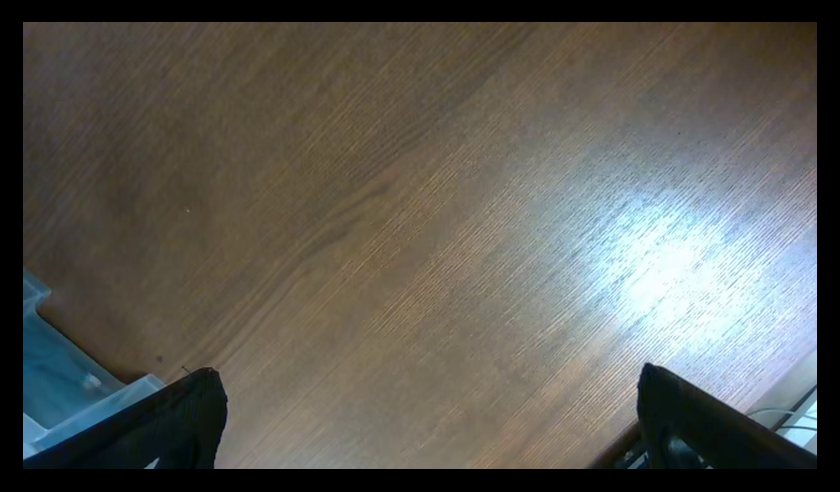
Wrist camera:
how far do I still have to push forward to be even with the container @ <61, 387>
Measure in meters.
About 0.183 m.
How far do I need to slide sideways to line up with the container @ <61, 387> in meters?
0.303 m left.
